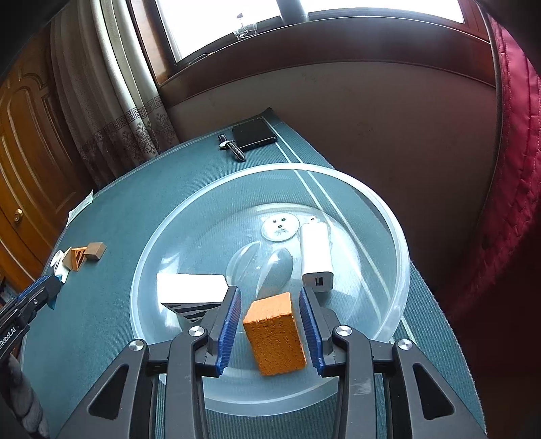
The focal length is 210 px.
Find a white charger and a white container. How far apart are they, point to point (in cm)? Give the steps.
White charger: at (318, 276), depth ≈ 13.0 cm
White container: at (226, 229), depth ≈ 22.0 cm
Gap in the image plane ≈ 8.6 cm
Depth gap = 22.0 - 13.0 = 9.0 cm
Straight-line distance = √(gap in the image plane² + depth gap²) = √(8.6² + 9.0²) = 12.4 cm
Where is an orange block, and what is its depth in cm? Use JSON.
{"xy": [269, 324], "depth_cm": 10.9}
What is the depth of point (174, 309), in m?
0.130
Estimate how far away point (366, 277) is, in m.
0.145
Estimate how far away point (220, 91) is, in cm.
50.1
